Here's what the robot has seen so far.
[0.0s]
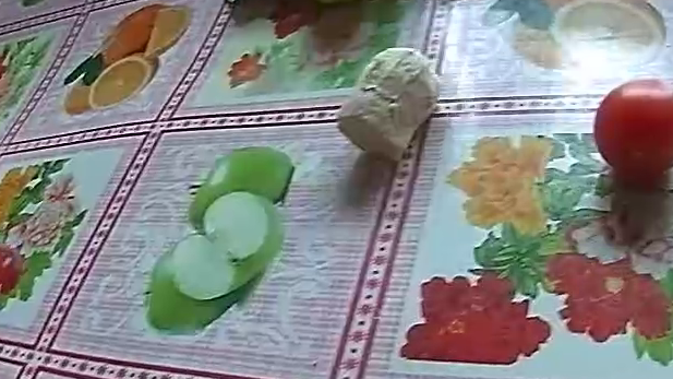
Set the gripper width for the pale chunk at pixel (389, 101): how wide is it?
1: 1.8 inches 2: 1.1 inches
2
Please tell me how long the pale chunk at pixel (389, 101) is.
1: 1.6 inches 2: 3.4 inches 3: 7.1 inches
1
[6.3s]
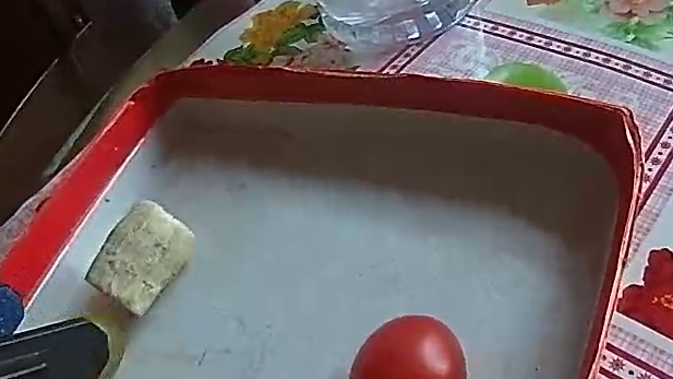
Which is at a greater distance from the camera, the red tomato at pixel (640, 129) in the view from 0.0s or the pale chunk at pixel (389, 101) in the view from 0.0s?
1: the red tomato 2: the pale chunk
2
